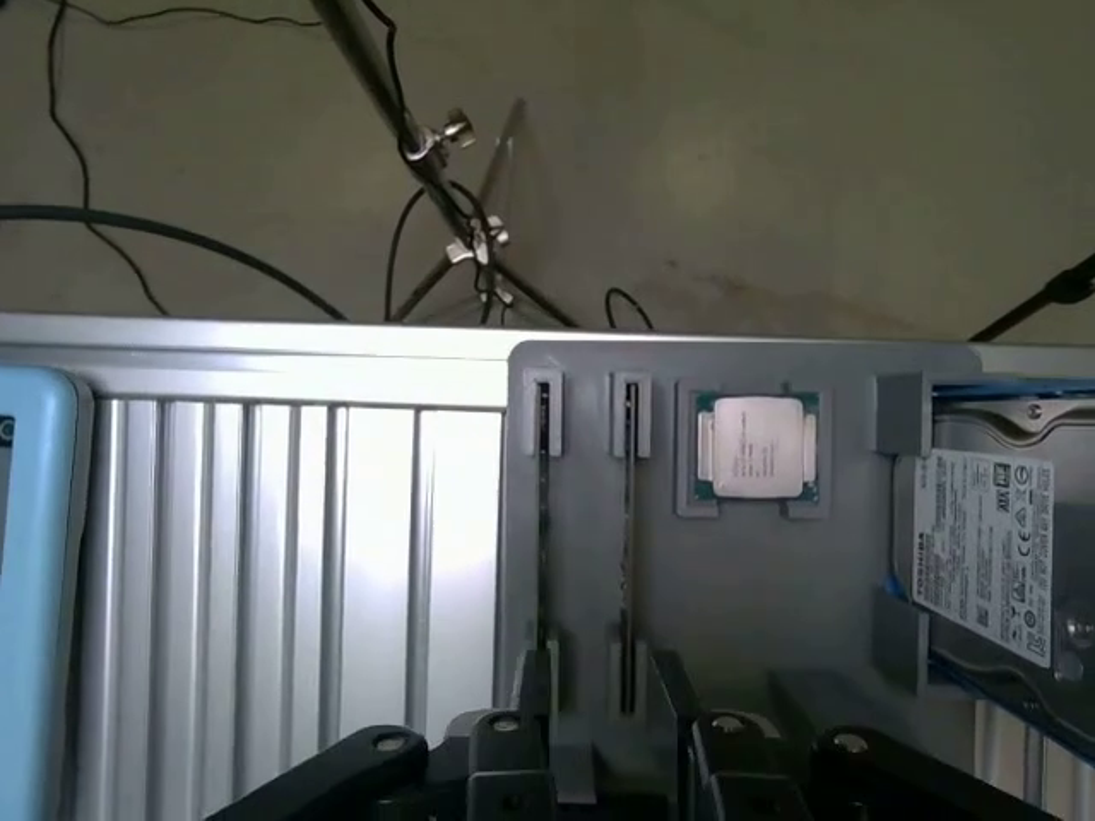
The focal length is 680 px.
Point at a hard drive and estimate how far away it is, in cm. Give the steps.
Pixel: (994, 513)
Edge pixels: (994, 399), (994, 700)
Size in pixels = 700 - 399 = 301 px
Real size ≈ 10.2 cm
Distance = focal length · real size / size in pixels = 680 · 10.2 / 301 = 23.0 cm
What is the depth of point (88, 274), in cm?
117.9
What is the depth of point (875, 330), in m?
1.158
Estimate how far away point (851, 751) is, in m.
0.090
